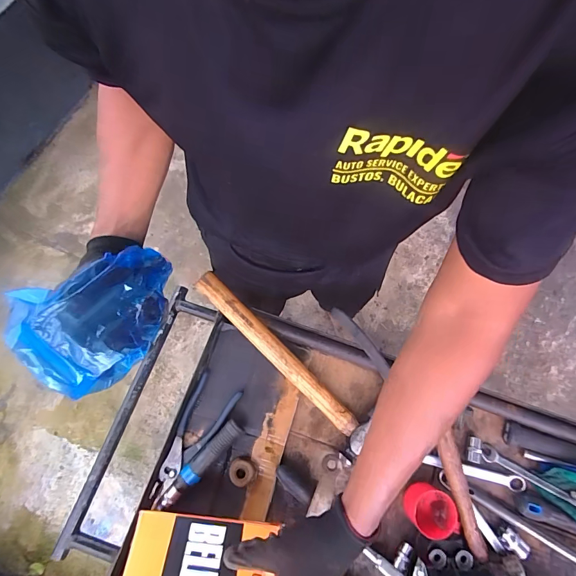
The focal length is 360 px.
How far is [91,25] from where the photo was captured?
0.796 ft

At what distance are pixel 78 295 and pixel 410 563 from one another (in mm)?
588

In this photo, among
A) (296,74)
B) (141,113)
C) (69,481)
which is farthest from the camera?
(69,481)

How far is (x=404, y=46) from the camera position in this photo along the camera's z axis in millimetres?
189

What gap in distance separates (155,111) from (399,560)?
2.195ft

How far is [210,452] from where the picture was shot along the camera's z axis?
562 millimetres

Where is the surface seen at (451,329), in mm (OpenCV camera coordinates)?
(148, 37, 329)

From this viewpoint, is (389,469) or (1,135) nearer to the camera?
(389,469)

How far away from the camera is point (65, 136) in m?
1.617

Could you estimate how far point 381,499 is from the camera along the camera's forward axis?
0.351m

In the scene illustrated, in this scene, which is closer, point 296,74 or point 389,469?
point 296,74

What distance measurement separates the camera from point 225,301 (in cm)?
60.2

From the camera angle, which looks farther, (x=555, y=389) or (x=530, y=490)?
(x=555, y=389)

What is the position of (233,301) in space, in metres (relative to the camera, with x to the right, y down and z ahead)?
(-0.090, 0.022, 0.604)

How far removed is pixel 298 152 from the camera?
0.271 meters

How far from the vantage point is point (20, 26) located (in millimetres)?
1352

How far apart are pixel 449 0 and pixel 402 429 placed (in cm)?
32.4

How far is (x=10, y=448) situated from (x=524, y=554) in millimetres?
1538

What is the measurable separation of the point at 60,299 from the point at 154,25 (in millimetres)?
260

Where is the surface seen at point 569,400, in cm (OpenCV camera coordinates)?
(110.0, 43.8, 141.9)

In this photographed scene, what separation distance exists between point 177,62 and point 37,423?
59.75 inches

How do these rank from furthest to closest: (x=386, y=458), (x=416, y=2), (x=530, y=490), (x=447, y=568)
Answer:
(x=530, y=490)
(x=447, y=568)
(x=386, y=458)
(x=416, y=2)

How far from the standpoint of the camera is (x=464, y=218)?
0.943 ft
